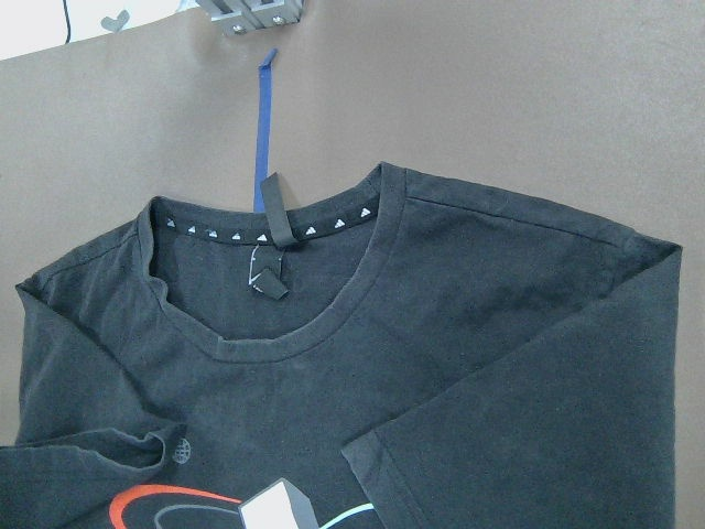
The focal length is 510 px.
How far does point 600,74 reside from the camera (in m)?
0.293

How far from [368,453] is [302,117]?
0.749 feet

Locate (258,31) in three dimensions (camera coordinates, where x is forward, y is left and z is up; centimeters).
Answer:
(37.9, 7.1, 17.2)

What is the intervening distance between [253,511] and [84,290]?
0.219m

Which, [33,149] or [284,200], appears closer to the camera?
[284,200]

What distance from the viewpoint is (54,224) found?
0.433 metres

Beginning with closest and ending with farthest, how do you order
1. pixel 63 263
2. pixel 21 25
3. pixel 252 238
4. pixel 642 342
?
pixel 642 342 → pixel 252 238 → pixel 63 263 → pixel 21 25

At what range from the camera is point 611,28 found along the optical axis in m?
0.294

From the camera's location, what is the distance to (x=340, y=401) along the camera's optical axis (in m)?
0.319

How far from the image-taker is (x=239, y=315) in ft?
1.161

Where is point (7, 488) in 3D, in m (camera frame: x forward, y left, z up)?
(0.402, 0.275, -0.179)

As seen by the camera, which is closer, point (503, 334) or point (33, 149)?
point (503, 334)

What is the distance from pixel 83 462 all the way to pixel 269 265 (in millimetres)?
209

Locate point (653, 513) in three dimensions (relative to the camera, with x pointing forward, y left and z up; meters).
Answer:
(0.250, -0.148, -0.124)

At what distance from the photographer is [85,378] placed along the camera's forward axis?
0.392 meters

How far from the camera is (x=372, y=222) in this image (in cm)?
32.9

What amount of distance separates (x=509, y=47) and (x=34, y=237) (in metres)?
0.408

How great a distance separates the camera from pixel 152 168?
1.319ft

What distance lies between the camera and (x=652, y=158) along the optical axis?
0.279 metres

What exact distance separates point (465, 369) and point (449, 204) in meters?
0.098

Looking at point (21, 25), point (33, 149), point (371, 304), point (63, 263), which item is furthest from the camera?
point (21, 25)

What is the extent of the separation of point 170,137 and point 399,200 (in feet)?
0.662

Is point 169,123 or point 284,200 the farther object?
point 169,123
